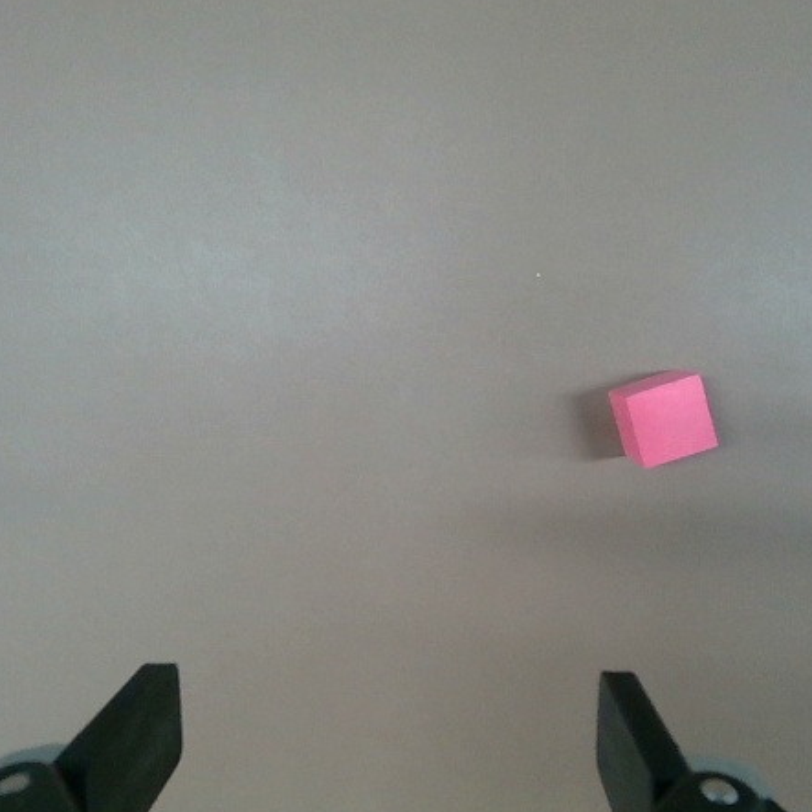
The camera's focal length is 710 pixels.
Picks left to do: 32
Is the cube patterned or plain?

It is plain, with no visible pattern.

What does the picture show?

A pink cube sits on a plain grey surface, with two dark gripper fingers at the bottom edge.

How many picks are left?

32 picks

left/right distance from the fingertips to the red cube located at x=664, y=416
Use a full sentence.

The lateral offset of the red cube located at x=664, y=416 from the gripper fingertips is 7.3 inches right.

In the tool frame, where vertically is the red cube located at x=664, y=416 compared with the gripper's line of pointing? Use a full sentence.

The TCP, moving up or down in the tool frame to center on the red cube located at x=664, y=416, needs to go 1.9 inches up.

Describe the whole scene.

A smooth grey surface fills the view, with soft patches of light and shadow across it. A single pink cube rests on the right side, casting a shadow to its left. Two black gripper fingers reach in from the bottom left and bottom right corners.

